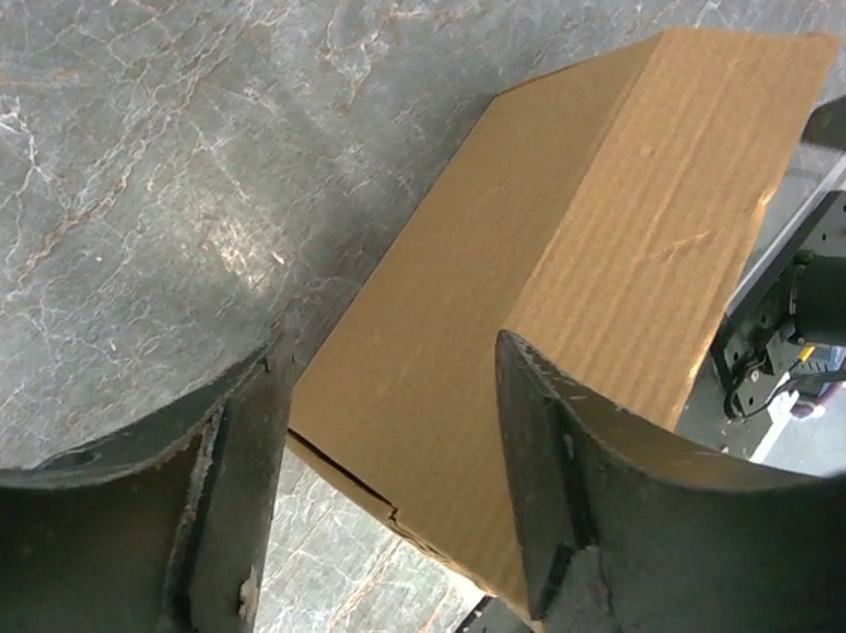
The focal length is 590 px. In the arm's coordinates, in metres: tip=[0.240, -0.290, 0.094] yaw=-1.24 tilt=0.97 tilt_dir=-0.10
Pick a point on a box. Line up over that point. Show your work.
Box: pixel (587, 226)
Spot straight below the gripper: (275, 322)
Offset right in the image ~ 0.059 m
Offset up in the image ~ 0.033 m
Image right, in the arm's axes = (cos(yaw), sin(yaw)) = (cos(-1.24), sin(-1.24)) = (0.325, -0.946)
Image up, in the arm's axes = (-sin(yaw), cos(yaw)) = (0.946, 0.325)
Move = offset right * image right + offset up * image up = 0.059 * (0.325, -0.946) + 0.033 * (0.946, 0.325) = (0.050, -0.045) m
Target = tip + move = (0.240, -0.290) + (0.050, -0.045) = (0.290, -0.335) m
Distance to move = sqrt(0.050**2 + (-0.045)**2) = 0.067 m
Already lined up (within 0.02 m)? 0.067 >= 0.02, so no
